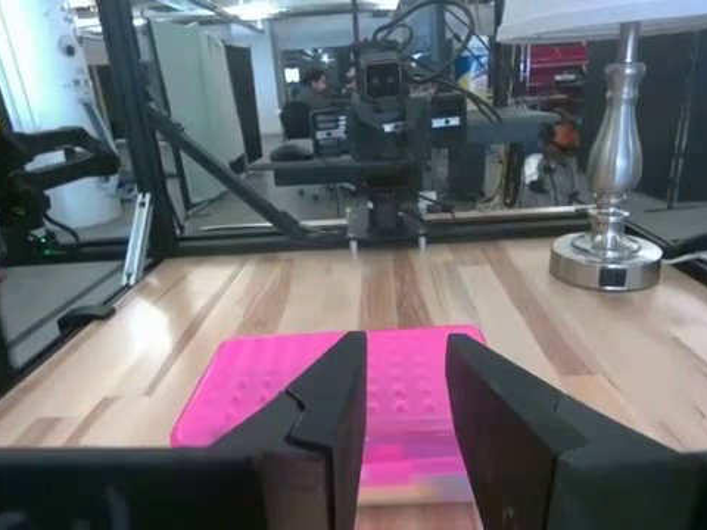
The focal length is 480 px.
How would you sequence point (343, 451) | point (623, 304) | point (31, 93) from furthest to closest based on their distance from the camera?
point (31, 93), point (623, 304), point (343, 451)

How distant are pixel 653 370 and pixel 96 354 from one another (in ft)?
1.749

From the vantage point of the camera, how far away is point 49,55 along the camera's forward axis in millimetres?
3472

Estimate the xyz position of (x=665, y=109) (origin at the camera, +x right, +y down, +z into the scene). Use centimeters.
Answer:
(245.0, -122.2, 370.3)

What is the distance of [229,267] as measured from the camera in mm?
718

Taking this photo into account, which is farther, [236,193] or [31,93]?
[31,93]

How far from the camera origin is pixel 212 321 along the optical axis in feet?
1.820

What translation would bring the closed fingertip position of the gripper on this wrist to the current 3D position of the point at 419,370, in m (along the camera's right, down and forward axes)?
(0.031, 0.050, 0.206)

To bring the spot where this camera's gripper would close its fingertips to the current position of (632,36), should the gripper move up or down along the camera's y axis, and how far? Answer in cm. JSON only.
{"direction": "up", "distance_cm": 24.5}

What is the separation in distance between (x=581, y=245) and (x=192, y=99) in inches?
181.87

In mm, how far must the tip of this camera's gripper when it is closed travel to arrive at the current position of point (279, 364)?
243

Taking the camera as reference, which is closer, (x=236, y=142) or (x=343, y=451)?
(x=343, y=451)

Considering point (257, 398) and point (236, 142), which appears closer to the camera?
point (257, 398)

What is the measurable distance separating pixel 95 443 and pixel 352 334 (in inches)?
13.91

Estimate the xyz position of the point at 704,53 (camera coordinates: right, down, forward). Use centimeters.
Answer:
(258.5, -155.6, 345.8)

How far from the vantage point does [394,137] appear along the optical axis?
57.3cm

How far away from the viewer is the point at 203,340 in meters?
0.510

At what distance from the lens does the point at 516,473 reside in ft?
0.228

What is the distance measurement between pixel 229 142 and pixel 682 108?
161.69 inches

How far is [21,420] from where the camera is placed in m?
0.404

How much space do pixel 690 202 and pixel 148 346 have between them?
4469 mm

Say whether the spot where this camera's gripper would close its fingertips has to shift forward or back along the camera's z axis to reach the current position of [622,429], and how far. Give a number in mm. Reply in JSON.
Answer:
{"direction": "back", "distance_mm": 46}

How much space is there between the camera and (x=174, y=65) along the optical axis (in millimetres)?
4335

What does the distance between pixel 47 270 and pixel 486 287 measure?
687 mm

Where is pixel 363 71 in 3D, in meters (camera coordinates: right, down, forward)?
(0.011, -0.227, 0.562)

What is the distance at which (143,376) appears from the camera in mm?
454

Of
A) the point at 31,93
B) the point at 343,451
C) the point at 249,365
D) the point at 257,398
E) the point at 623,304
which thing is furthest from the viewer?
the point at 31,93
